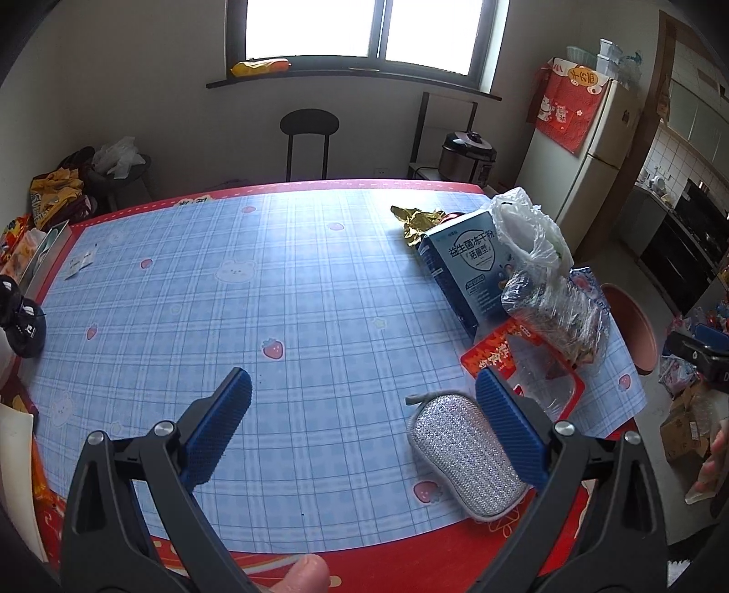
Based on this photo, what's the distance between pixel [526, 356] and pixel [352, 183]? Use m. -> About 0.495 m.
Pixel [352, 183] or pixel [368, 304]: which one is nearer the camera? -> Pixel [368, 304].
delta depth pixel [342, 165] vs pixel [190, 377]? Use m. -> About 1.095 m.
